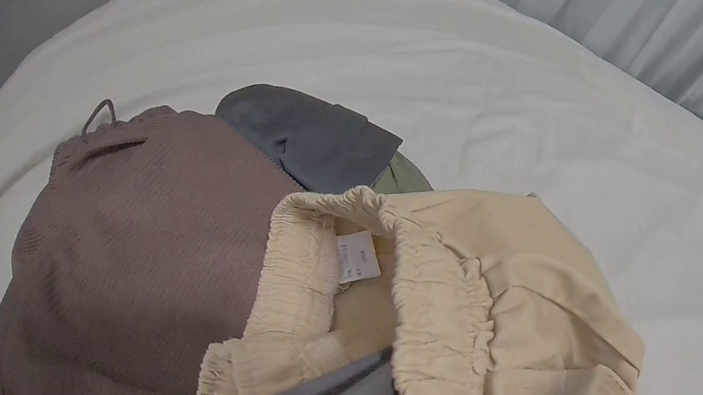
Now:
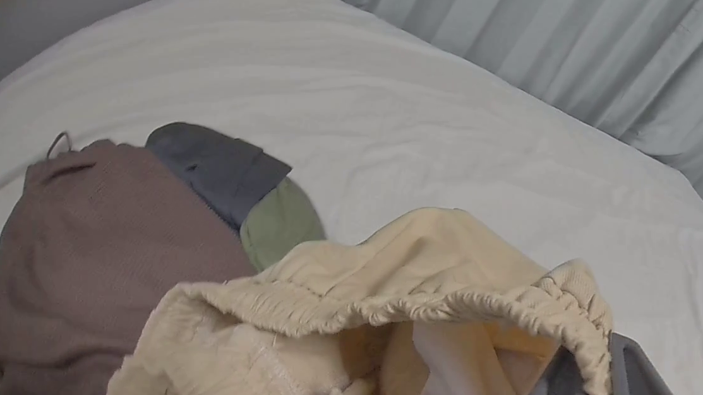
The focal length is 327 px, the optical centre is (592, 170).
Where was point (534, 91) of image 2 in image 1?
[620, 64]
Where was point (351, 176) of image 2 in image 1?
[465, 150]
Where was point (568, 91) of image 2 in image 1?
[653, 65]
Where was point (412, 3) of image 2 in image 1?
out of view
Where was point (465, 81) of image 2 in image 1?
[556, 50]
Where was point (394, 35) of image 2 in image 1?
[481, 0]
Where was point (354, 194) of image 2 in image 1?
[471, 171]
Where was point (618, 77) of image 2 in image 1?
out of view
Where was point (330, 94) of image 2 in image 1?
[430, 58]
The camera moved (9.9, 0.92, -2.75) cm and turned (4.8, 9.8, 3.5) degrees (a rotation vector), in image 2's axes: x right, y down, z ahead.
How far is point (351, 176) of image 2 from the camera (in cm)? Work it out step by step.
In image 1: (465, 150)
Lens distortion: too large to triangulate
Estimated depth: about 35.1 cm
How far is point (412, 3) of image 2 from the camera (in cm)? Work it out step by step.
In image 1: out of view, so can't triangulate
Estimated depth: about 92.5 cm
